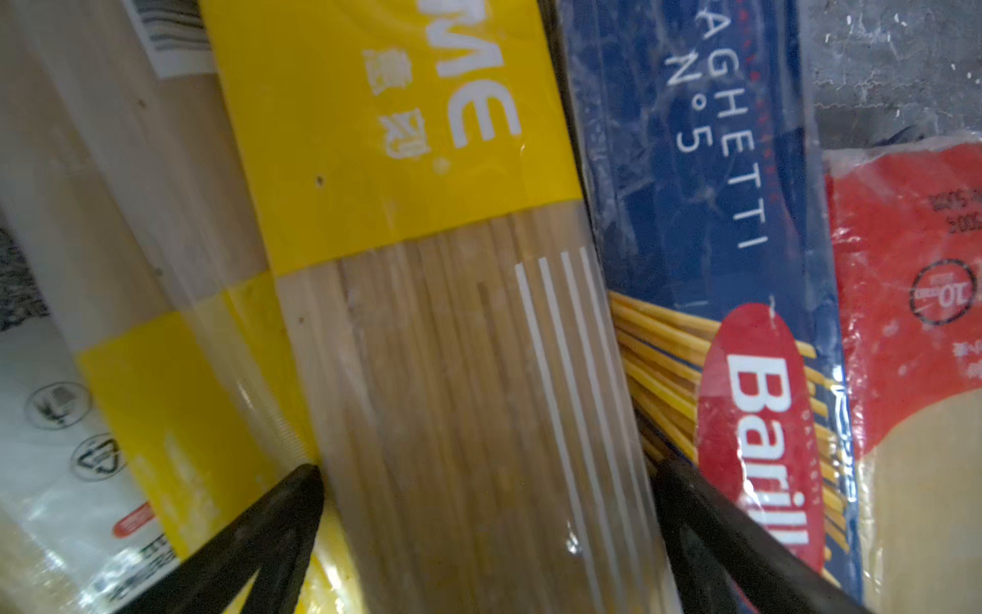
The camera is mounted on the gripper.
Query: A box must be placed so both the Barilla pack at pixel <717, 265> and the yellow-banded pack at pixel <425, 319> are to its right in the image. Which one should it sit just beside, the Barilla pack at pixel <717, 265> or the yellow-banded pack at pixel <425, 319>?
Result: the yellow-banded pack
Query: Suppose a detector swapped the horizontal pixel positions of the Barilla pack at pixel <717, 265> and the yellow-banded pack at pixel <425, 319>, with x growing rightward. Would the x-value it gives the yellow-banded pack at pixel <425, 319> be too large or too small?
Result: too large
